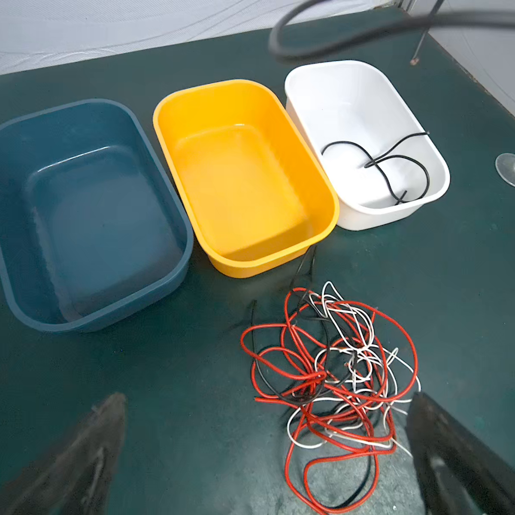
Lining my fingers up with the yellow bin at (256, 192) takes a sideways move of 1.2 cm left.
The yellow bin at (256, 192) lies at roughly 39.1 cm from the camera.
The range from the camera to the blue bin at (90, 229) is 34.1 cm.
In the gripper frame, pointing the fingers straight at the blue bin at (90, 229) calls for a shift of 20.6 cm left and 4.6 cm down.
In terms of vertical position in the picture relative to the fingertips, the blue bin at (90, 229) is further up.
